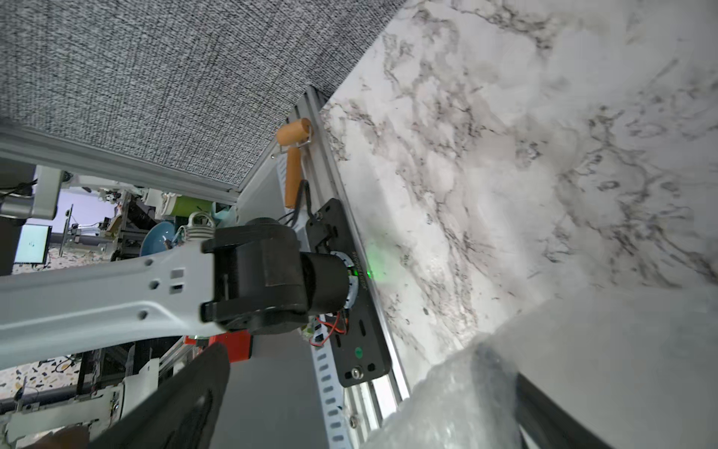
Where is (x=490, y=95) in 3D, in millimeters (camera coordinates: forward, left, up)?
(227, -126, 104)

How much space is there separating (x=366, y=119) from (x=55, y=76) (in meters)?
0.423

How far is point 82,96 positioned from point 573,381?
2.057ft

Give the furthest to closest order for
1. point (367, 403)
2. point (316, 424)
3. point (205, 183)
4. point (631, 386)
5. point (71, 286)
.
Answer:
point (205, 183), point (316, 424), point (367, 403), point (71, 286), point (631, 386)

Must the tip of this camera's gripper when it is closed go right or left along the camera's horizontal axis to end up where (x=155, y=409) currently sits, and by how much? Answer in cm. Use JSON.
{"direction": "left", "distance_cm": 5.1}

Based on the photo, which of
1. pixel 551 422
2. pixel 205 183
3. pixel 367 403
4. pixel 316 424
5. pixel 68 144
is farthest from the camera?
pixel 205 183

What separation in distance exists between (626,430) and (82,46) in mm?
621

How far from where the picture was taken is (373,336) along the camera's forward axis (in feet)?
0.851

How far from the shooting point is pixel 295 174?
1.296ft

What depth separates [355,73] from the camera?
1.204 feet

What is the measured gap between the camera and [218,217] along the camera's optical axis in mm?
621

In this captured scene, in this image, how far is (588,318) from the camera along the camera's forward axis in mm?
161

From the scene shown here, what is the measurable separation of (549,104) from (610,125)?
4.1 cm

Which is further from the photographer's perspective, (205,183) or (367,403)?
(205,183)

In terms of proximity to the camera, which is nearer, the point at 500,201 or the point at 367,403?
the point at 500,201

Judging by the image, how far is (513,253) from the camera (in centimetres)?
19.5

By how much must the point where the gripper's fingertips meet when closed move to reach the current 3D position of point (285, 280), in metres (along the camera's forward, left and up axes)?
(0.109, 0.054, 0.004)

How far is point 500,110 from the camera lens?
0.219 m

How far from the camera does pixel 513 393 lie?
0.238 feet

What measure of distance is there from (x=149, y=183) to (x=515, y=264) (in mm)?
591

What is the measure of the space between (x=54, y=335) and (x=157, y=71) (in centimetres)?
35.6

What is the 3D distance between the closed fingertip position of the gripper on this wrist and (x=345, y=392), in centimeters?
22.9

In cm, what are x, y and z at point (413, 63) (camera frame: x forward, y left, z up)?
(29.5, -7.3, 17.0)

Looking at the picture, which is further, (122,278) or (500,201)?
(500,201)

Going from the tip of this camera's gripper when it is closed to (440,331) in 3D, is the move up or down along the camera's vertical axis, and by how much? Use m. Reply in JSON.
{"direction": "down", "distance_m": 0.042}

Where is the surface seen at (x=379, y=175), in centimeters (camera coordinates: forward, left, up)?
(30.3, -3.4, 4.9)

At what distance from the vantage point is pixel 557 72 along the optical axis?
194 millimetres
